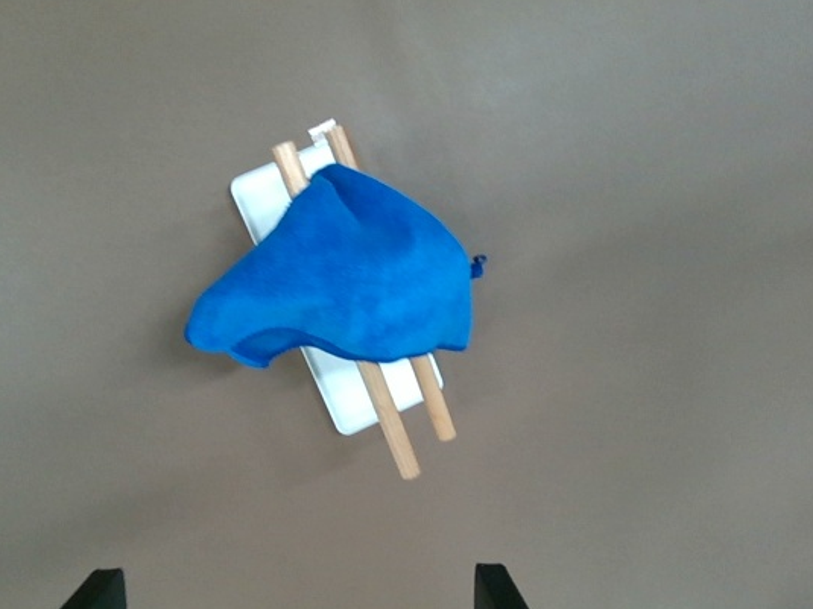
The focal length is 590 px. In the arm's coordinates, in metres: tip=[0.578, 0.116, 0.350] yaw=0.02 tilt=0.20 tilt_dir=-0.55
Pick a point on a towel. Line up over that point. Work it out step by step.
Towel: pixel (345, 280)
Spot straight below the gripper: (259, 349)
Offset right in the image ≈ 0.049 m
Offset up in the image ≈ 0.067 m
Image right, in the arm's axes = (cos(yaw), sin(yaw)) = (cos(0.02), sin(0.02)) = (1.000, 0.020)
Image up, in the arm's axes = (-sin(yaw), cos(yaw)) = (-0.020, 1.000)
Move = offset right × image right + offset up × image up = 0.049 × (1.000, 0.020) + 0.067 × (-0.020, 1.000) = (0.048, 0.068) m
New position = tip + move = (0.578, 0.116) + (0.048, 0.068) = (0.626, 0.184) m
Distance to move = √(0.048² + 0.068²) = 0.083 m
Lined up already (within 0.02 m)? 0.083 ≥ 0.02, so no
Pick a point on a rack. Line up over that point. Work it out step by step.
Rack: pixel (351, 403)
Spot straight below the gripper: (259, 349)
Offset right in the image ≈ 0.079 m
Offset up in the image ≈ -0.053 m
Image right, in the arm's axes = (cos(yaw), sin(yaw)) = (cos(0.02), sin(0.02)) = (1.000, 0.020)
Image up, in the arm's axes = (-sin(yaw), cos(yaw)) = (-0.020, 1.000)
Move = offset right × image right + offset up × image up = 0.079 × (1.000, 0.020) + (-0.053) × (-0.020, 1.000) = (0.080, -0.051) m
New position = tip + move = (0.578, 0.116) + (0.080, -0.051) = (0.658, 0.065) m
Distance to move = √(0.080² + (-0.051)²) = 0.095 m
Lined up already (within 0.02 m)? 0.095 ≥ 0.02, so no
